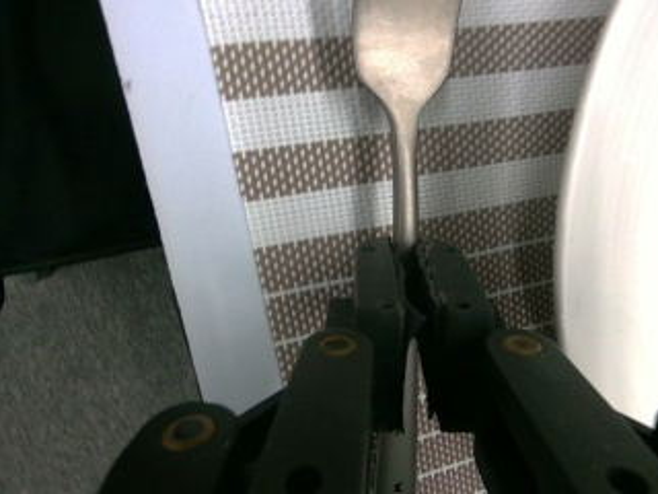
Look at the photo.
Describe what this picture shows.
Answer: A black gripper closes around the handle of a metal fork lying on a brown and white striped mat, with a white rounded dish at the right and grey carpet at the lower left.
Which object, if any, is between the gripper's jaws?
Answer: A metal fork
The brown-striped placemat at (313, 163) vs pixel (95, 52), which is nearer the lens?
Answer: Looks like the brown-striped placemat at (313, 163).
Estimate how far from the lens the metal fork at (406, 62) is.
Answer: I'd estimate 0.079 m.
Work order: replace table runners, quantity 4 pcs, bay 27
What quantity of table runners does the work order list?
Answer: 4 pcs
